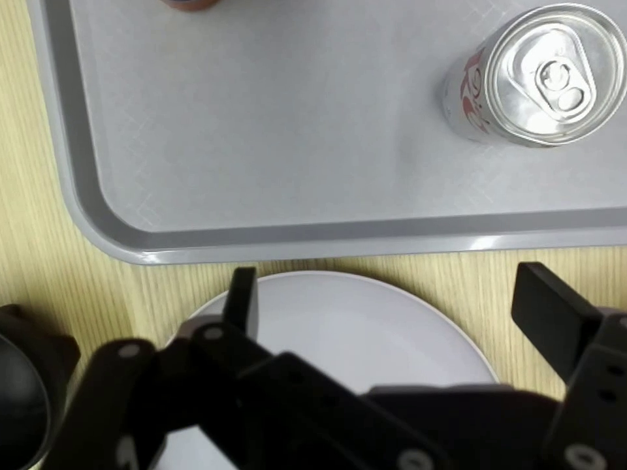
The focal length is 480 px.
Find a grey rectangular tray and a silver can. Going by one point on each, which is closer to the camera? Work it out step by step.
Grey rectangular tray: at (258, 145), depth ≈ 31.3 cm
Silver can: at (534, 90), depth ≈ 19.1 cm
Compare the depths: 19.1 < 31.3
Closer to the camera: silver can
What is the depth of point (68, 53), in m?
0.31
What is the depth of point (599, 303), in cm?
31.0
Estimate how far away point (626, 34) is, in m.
0.27
